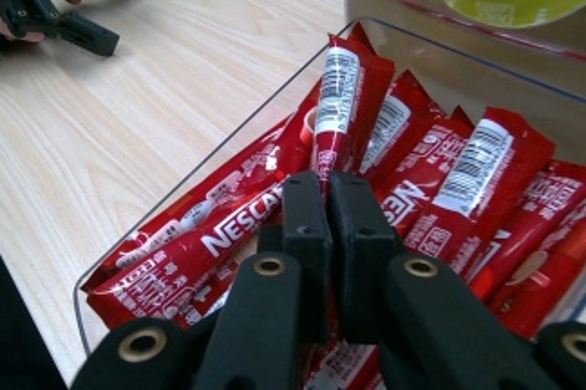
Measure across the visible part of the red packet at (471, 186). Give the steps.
Real size ≈ 2.1 cm
Opposite edges: (450, 173), (511, 212)
Size in pixels = √((511 - 450)² + (212 - 173)²) = 72 px
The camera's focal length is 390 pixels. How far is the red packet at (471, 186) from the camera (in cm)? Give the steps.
Distance from the camera = focal length · real size / size in pixels = 390 · 2.1 / 72 = 11.4 cm
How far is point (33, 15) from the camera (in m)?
0.298
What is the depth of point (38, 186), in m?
0.255
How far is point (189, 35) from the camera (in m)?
0.337
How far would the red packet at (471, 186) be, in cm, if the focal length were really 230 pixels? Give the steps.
Distance from the camera = focal length · real size / size in pixels = 230 · 2.1 / 72 = 6.7 cm
